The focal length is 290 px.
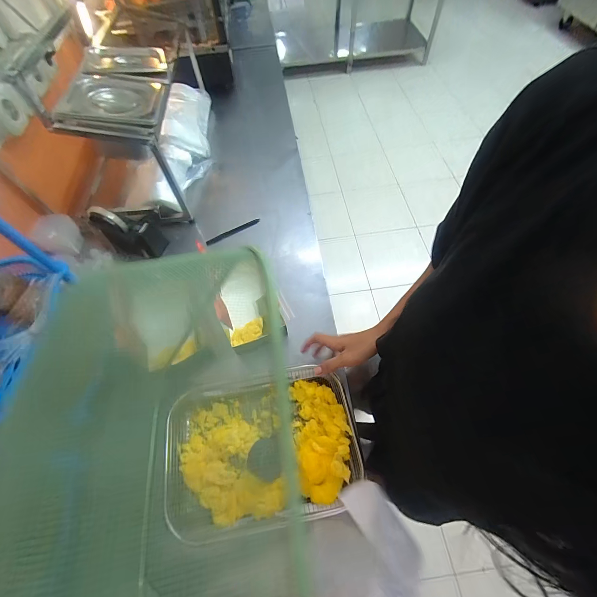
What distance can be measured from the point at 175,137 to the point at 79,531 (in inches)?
34.71

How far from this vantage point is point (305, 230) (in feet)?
2.394

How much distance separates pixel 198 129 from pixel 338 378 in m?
0.817

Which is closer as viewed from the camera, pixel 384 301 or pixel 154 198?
pixel 154 198

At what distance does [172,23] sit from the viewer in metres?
0.836

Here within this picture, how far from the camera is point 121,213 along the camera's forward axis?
686 millimetres

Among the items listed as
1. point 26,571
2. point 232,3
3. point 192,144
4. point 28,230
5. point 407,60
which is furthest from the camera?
point 407,60

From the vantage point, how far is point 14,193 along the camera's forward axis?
1.996ft

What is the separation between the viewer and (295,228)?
28.98 inches

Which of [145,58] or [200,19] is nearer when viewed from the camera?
[145,58]

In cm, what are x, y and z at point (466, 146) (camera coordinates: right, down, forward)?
(106.8, -96.8, 183.1)

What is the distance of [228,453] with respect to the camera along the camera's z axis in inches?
18.58

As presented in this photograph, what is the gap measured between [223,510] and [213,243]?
0.545 meters

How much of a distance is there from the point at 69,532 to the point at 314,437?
1.198 feet

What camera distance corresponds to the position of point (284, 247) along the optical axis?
2.339 ft

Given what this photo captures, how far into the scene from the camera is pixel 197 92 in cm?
91.8

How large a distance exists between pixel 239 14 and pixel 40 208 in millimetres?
1259

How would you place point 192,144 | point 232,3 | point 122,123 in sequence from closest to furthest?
point 122,123, point 192,144, point 232,3

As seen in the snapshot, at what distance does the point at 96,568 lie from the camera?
388 mm

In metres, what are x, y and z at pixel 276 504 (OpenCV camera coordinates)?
(-0.032, 0.302, 0.422)

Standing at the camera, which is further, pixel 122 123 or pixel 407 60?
pixel 407 60

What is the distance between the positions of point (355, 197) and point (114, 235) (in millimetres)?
1504

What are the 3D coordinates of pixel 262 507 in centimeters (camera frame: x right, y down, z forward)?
(-5.2, 30.3, 41.8)
